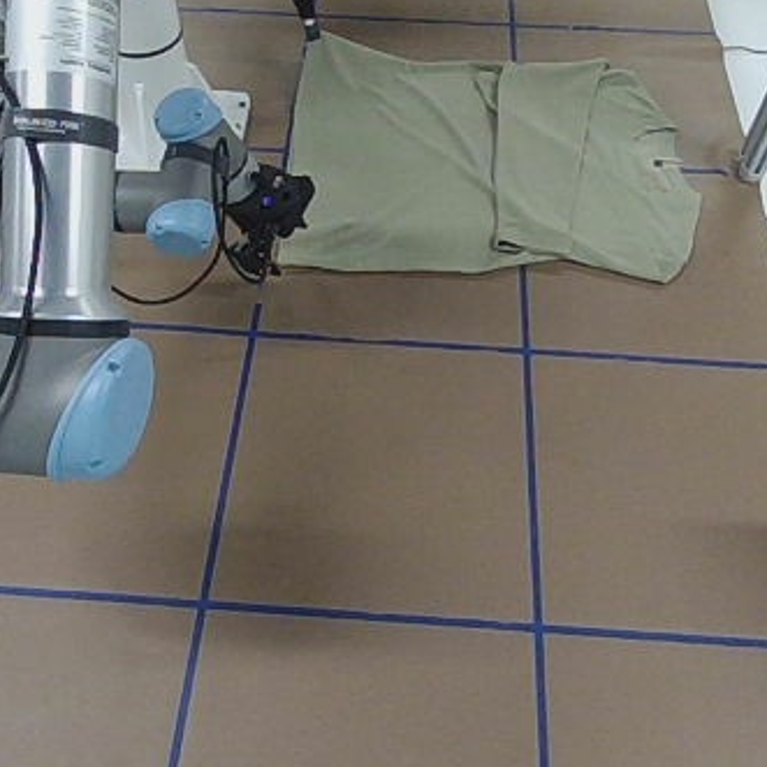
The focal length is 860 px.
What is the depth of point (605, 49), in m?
1.649
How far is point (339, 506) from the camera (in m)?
1.092
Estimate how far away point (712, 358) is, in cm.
123.2
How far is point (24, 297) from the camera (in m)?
0.648
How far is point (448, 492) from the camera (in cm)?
110.3
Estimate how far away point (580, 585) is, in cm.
103.4
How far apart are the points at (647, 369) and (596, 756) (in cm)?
53.2
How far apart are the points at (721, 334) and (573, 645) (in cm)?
53.2
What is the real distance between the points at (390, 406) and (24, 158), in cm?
64.5
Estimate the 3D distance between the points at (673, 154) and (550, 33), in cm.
39.1
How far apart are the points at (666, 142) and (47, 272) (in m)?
1.179
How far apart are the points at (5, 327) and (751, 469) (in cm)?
92.8
